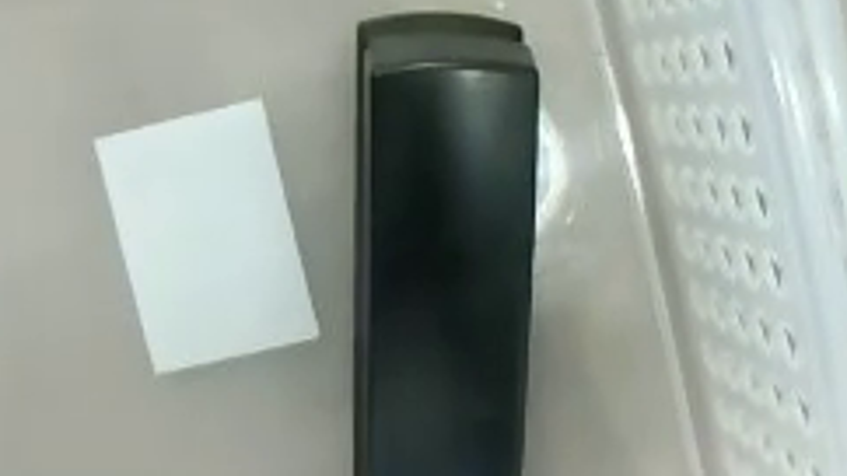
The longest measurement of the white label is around 5.0cm.
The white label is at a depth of 25.6cm.
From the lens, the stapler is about 21.5cm away.
